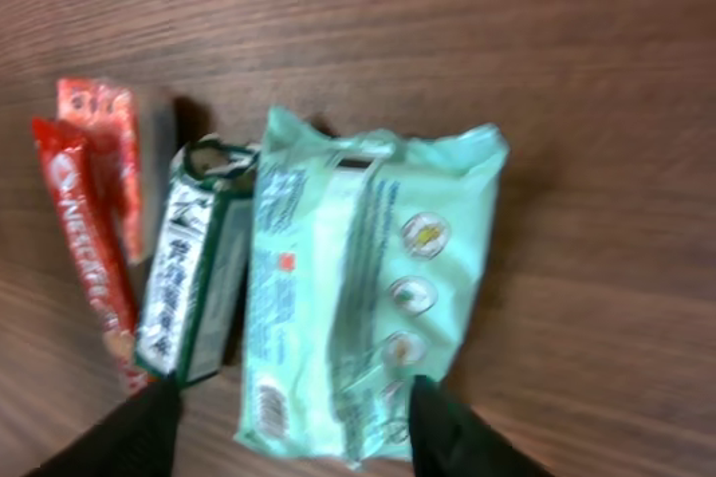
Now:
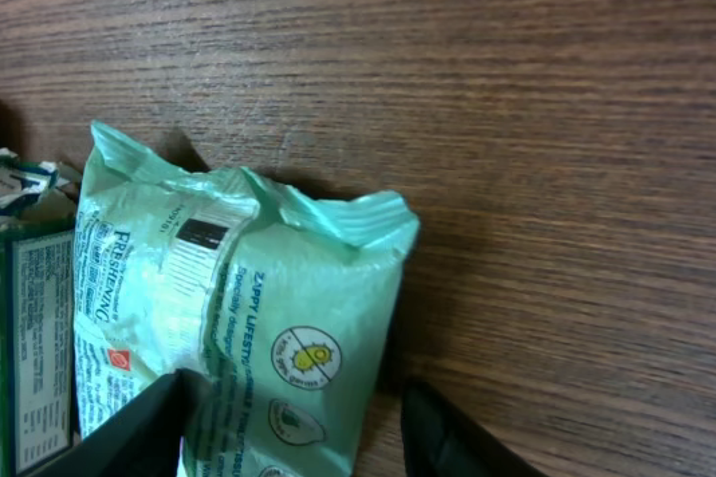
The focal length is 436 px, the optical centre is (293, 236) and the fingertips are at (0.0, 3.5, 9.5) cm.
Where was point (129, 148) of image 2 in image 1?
[295, 123]
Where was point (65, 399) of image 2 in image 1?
[225, 330]
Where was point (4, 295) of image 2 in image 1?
[214, 238]
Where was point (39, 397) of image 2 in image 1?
[213, 323]
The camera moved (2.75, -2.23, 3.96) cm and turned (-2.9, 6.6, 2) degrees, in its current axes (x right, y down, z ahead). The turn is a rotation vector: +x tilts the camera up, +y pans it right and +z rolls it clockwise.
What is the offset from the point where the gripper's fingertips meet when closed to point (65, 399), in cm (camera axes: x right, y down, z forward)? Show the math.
Match in image 1: (225, 330)
Lens distortion: small
Without the rotation = (225, 330) rotated by (2.9, -6.6, -2) degrees = (176, 312)
Disparity in x = 176 - 65 = 111 px
Pixels from centre = 176 - 293 = -117 px
Depth = (focal length × move right - pixels from centre × move ahead) / disparity = (436 × 2.75 - (-117) × 3.96) / 111 = (1199 - (-463.32)) / 111 = 1662.32 / 111 = 15.0 cm
Right of the camera = (x - centre x) × depth / focal length = (65 - 293) × 15.0 / 436 = -7.8 cm
Down from the camera = (y - centre y) × depth / focal length = (399 - 236) × 15.0 / 436 = 5.6 cm
Offset = (right, down, depth) - fingertips = (-7.8, 5.6, 15.0) - (0.0, 3.5, 9.5) = (-7.8, 2.1, 5.5) cm
If I closed now, would that point be between the fingertips? no
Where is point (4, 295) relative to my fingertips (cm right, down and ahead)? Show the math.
Match in image 1: (214, 238)
Lens distortion: small
Without the rotation = (214, 238) rotated by (2.9, -6.6, -2) degrees = (160, 219)
Disparity in x = 160 - 4 = 156 px
Pixels from centre = 160 - 293 = -133 px
Depth = (focal length × move right - pixels from centre × move ahead) / disparity = (436 × 2.75 - (-133) × 3.96) / 156 = (1199 - (-526.68)) / 156 = 1725.68 / 156 = 11.1 cm
Right of the camera = (x - centre x) × depth / focal length = (4 - 293) × 11.1 / 436 = -7.4 cm
Down from the camera = (y - centre y) × depth / focal length = (295 - 236) × 11.1 / 436 = 1.5 cm
Offset = (right, down, depth) - fingertips = (-7.4, 1.5, 11.1) - (0.0, 3.5, 9.5) = (-7.4, -2.0, 1.6) cm
If I closed now, would that point be between the fingertips? no
